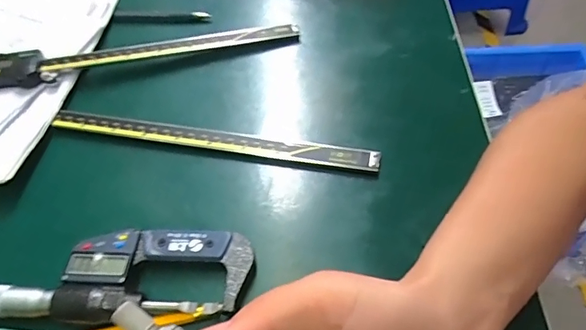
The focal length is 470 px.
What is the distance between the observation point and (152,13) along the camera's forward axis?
421mm

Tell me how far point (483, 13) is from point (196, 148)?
126.3cm

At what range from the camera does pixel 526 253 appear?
22.7 cm

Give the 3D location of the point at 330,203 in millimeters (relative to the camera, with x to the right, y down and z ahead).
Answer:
(25, 26, 311)

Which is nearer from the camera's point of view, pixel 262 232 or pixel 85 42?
pixel 262 232

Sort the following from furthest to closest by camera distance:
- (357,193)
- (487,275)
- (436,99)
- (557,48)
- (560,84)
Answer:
1. (557,48)
2. (560,84)
3. (436,99)
4. (357,193)
5. (487,275)

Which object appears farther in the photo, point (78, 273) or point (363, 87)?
point (363, 87)

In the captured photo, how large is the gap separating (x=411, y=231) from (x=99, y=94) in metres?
0.27

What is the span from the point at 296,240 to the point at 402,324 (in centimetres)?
13.0

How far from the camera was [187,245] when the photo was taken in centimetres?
28.6

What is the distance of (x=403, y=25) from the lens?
39.1cm

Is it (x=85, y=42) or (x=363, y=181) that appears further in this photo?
(x=85, y=42)

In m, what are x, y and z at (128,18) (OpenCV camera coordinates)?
(-0.148, -0.132, 0.419)

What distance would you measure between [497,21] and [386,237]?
1326 mm

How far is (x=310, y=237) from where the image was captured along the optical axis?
301 millimetres

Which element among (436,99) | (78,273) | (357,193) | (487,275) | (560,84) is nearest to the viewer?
(487,275)

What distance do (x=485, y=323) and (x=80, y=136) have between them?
0.30 metres

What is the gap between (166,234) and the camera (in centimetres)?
29.1

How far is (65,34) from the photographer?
39.8 cm

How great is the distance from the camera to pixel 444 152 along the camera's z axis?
32.6 cm

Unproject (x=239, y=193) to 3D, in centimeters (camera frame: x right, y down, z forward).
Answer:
(-3.6, 1.9, 31.7)

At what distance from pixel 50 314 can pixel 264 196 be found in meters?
0.14

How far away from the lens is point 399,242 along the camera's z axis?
29.2cm
